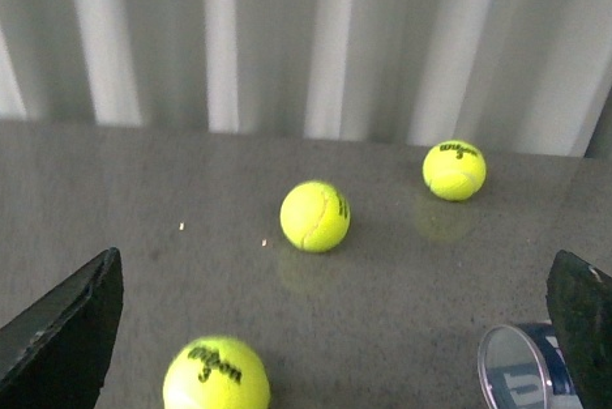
Tell me the end-effector-frame translation to the tennis ball at (218, 395). (in cm) Count right and up and forward as positive.
(-4.7, -20.8, 12.3)

